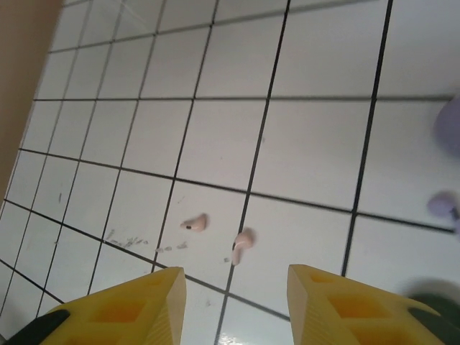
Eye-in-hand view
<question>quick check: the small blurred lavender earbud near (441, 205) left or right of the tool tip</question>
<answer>Should be right.</answer>
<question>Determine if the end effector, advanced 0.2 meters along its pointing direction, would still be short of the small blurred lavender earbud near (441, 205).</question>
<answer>no</answer>
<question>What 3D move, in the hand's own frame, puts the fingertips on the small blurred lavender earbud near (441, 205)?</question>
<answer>It's 0.151 meters to the right, 0.038 meters down and 0.105 meters forward.</answer>
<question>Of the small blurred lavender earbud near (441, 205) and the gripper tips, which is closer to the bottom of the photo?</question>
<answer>The gripper tips are closer to the bottom edge than the small blurred lavender earbud near (441, 205).</answer>
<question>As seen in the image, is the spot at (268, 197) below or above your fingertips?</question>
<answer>The spot at (268, 197) appears above the fingertips in the image.</answer>
